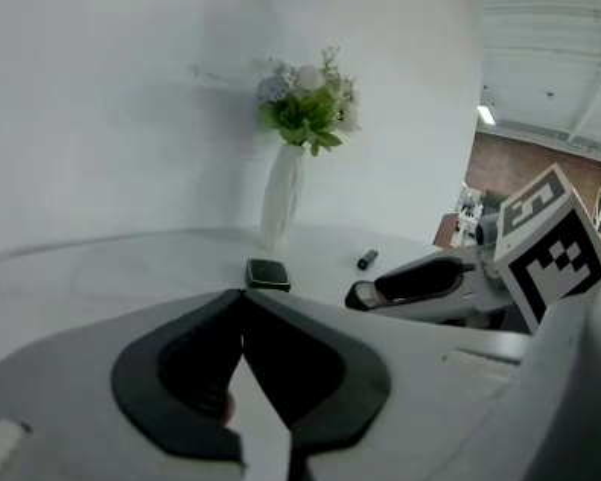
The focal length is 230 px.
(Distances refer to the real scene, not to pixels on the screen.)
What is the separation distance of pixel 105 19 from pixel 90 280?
40.8 centimetres

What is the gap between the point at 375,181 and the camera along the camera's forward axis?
786 millimetres

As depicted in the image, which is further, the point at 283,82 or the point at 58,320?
the point at 283,82

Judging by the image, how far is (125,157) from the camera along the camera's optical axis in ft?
0.957

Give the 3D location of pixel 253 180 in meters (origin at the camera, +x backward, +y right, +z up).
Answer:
(-0.479, -0.100, 0.129)

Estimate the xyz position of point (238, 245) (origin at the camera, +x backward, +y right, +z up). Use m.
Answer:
(-0.448, -0.121, -0.013)

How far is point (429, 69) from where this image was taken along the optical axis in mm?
762

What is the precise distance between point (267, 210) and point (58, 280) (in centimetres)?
36.2

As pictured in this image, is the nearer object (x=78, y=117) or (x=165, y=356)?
(x=165, y=356)

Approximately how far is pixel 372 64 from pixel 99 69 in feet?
2.238

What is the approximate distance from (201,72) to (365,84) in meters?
0.476

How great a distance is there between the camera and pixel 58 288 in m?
0.197

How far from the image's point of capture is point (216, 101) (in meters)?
0.345

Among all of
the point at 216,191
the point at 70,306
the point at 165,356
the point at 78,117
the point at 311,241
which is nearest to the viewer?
the point at 165,356

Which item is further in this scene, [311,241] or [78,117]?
[311,241]

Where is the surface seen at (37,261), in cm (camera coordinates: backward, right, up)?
(-20.5, -37.0, -6.0)

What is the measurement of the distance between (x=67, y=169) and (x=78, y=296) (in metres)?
0.214

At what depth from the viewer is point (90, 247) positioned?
28.1 centimetres

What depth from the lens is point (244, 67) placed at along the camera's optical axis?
0.343m

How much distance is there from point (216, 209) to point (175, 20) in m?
0.376

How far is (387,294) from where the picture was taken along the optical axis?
25.9 cm

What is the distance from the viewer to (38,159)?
0.197 m

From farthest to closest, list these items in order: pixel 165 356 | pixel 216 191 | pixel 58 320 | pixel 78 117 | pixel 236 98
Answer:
pixel 216 191
pixel 236 98
pixel 78 117
pixel 58 320
pixel 165 356
